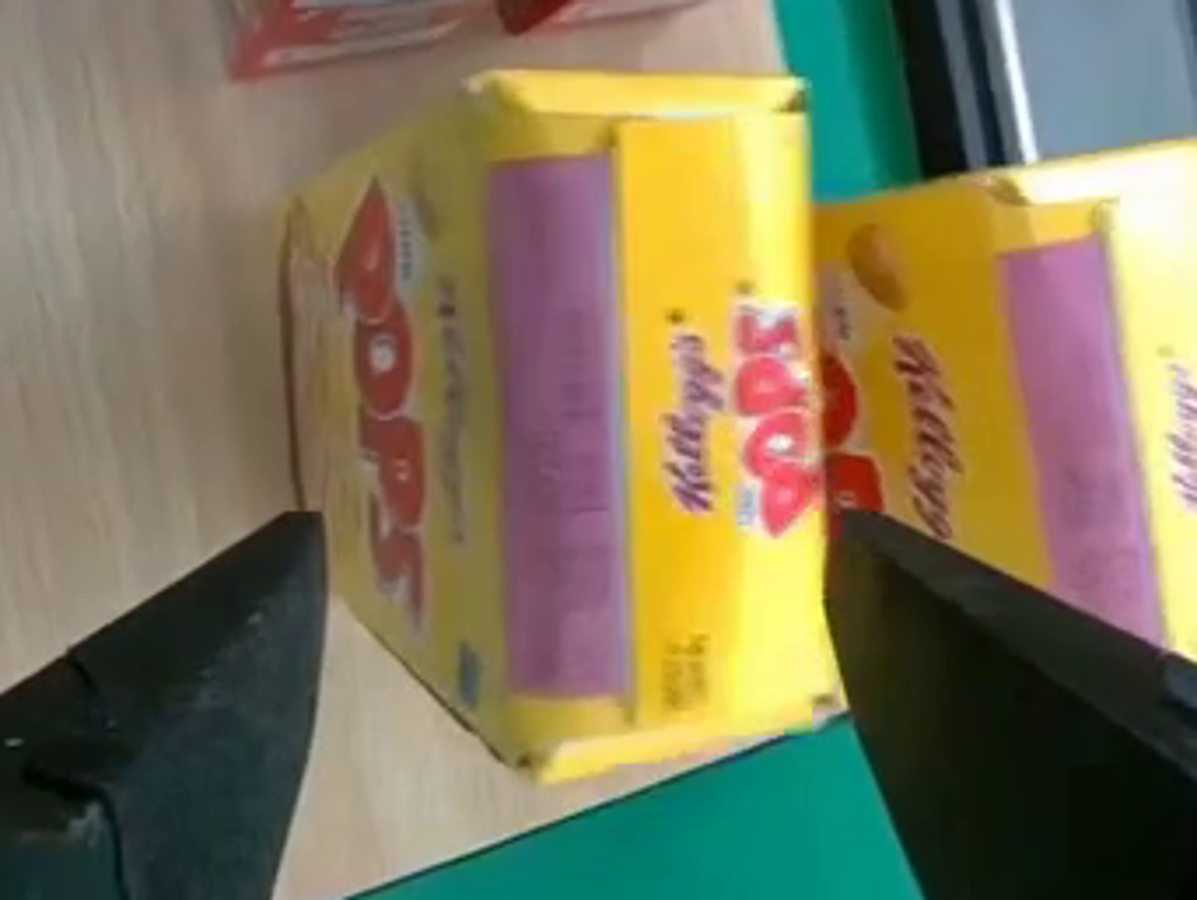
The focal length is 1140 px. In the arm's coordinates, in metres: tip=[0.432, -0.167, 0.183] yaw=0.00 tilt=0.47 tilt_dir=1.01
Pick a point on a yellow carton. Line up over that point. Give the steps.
Yellow carton: at (547, 281)
Going straight down, the gripper lands at: (578, 562)
Error right in the image ≈ -0.005 m
Error up in the image ≈ 0.029 m
Image right, in the arm's axes = (cos(yaw), sin(yaw)) = (cos(0.00), sin(0.00)) = (1.000, 0.000)
Image up, in the arm's axes = (-sin(yaw), cos(yaw)) = (0.000, 1.000)
Move = error right × image right + error up × image up = -0.005 × (1.000, 0.000) + 0.029 × (0.000, 1.000) = (-0.005, 0.029) m
Goal = tip + move = (0.432, -0.167) + (-0.005, 0.029) = (0.427, -0.138) m
Distance to move = √((-0.005)² + 0.029²) = 0.029 m
Lined up already (within 0.02 m)? 0.029 ≥ 0.02, so no
